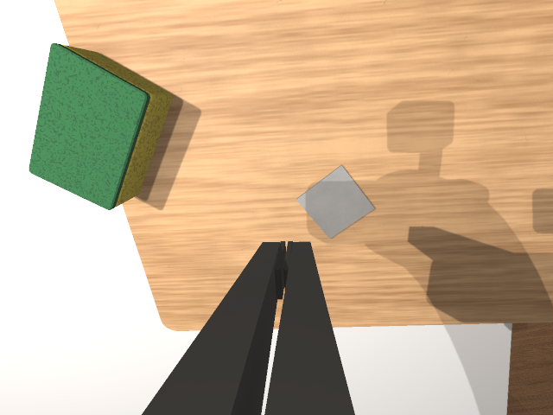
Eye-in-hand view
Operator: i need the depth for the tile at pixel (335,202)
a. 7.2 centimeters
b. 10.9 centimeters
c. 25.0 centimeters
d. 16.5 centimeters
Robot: c
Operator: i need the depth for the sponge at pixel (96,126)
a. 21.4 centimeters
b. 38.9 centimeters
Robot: a
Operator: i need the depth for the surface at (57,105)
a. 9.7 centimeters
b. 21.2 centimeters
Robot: b
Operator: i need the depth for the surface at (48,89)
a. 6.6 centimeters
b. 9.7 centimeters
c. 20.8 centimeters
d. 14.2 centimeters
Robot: c
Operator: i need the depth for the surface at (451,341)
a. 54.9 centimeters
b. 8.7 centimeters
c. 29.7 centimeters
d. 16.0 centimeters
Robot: c
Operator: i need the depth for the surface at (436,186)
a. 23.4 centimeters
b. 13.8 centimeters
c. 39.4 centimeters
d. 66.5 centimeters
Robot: a
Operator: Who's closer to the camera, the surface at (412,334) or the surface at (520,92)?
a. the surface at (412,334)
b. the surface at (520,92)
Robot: b
